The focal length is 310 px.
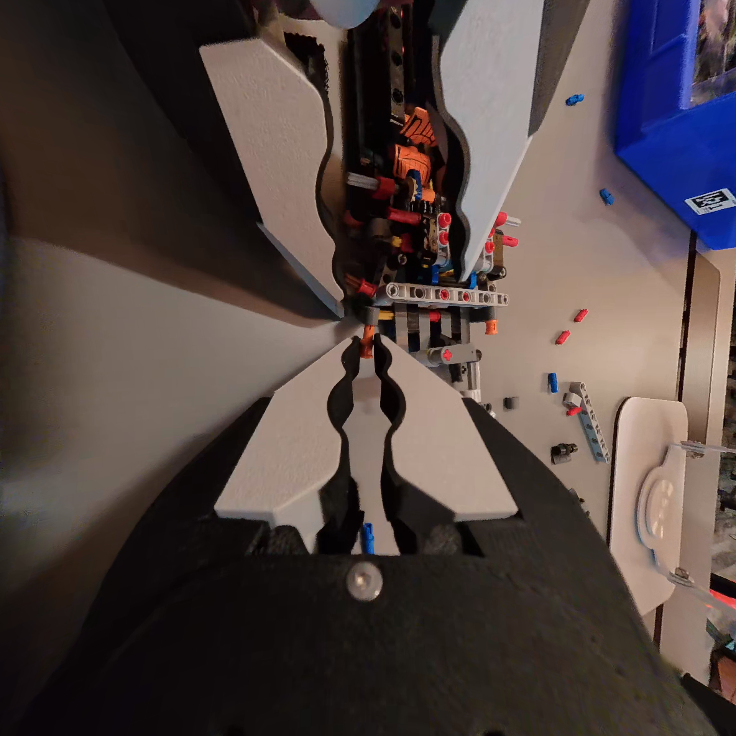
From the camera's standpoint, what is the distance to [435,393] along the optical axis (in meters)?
0.10

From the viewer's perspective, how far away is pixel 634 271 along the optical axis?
0.31m

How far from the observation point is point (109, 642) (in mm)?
46

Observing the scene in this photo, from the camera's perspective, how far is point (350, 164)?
0.520 ft

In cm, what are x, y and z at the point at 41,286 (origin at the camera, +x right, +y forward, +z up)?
(-11.2, 10.6, 2.8)

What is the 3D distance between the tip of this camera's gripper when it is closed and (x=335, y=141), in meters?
0.10

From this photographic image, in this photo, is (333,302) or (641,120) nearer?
(333,302)

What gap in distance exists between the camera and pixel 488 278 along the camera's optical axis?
17.9cm

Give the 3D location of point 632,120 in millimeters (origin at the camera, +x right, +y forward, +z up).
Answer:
(230, 268, 215)

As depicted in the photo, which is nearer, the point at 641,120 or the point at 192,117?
the point at 192,117

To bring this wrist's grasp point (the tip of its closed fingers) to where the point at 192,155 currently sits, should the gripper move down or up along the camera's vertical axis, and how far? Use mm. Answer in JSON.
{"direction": "up", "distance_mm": 72}

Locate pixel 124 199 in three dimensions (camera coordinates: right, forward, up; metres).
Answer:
(-0.092, 0.116, 0.063)

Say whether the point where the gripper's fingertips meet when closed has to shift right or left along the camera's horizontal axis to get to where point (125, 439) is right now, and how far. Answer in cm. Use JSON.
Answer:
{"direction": "left", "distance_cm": 9.3}

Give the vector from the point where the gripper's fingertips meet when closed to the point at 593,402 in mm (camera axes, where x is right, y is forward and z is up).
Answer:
(202, 125, -46)

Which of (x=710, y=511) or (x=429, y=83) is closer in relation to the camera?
(x=429, y=83)

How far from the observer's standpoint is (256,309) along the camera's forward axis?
140 mm

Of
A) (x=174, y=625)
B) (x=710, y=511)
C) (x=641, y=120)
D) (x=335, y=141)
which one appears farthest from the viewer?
(x=710, y=511)

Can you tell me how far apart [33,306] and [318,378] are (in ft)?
0.33

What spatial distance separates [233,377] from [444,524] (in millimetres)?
109

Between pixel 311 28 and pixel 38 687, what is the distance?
29.0cm

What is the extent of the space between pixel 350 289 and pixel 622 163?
0.32 metres

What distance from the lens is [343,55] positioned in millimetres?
157

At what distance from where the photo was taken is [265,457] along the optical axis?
0.245ft

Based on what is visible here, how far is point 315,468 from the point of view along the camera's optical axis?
0.07 m

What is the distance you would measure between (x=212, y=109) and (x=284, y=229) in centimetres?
3.4

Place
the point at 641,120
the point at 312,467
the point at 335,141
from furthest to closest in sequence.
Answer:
the point at 641,120 → the point at 335,141 → the point at 312,467

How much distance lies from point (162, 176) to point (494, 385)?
21.3 centimetres
